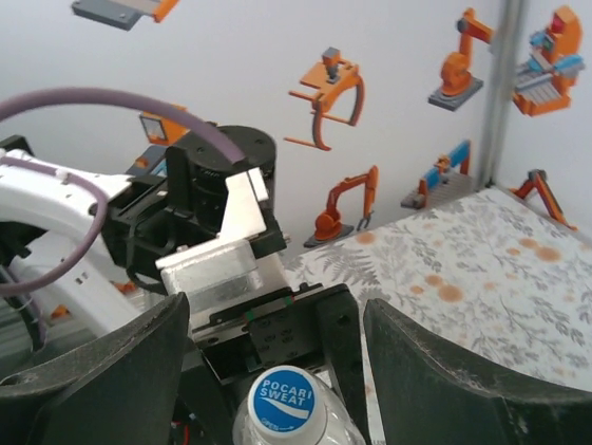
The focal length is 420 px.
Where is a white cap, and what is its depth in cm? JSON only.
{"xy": [286, 407], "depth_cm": 15.6}
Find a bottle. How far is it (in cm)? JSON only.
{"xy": [298, 441], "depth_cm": 15.2}
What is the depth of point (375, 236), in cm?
86.7
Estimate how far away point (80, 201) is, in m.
0.36
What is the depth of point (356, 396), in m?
0.24
